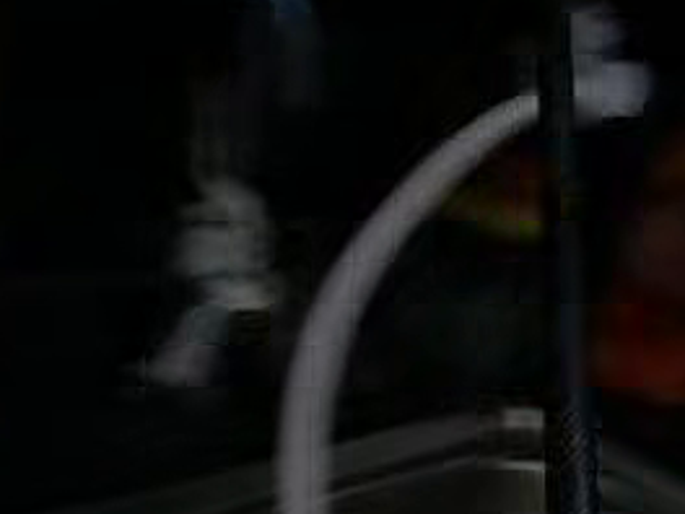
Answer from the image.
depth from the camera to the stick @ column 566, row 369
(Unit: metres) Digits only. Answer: 0.116
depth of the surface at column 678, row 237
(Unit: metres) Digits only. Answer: 0.669
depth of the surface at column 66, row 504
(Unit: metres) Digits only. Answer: 0.461
